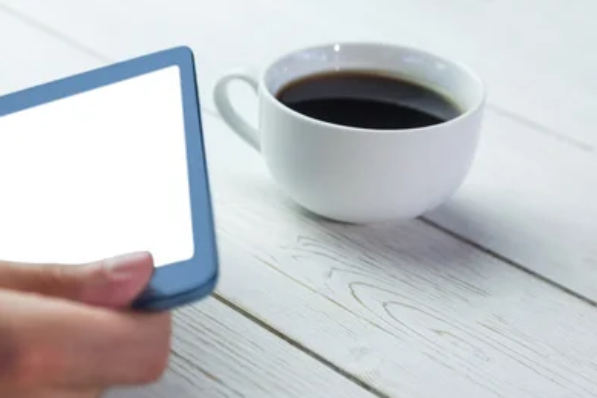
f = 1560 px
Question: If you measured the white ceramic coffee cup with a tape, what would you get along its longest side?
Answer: 4.7 in

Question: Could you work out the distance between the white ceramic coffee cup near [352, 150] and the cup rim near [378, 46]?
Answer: 3.6 in

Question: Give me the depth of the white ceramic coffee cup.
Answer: 27.6 in

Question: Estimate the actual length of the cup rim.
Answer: 4.1 in

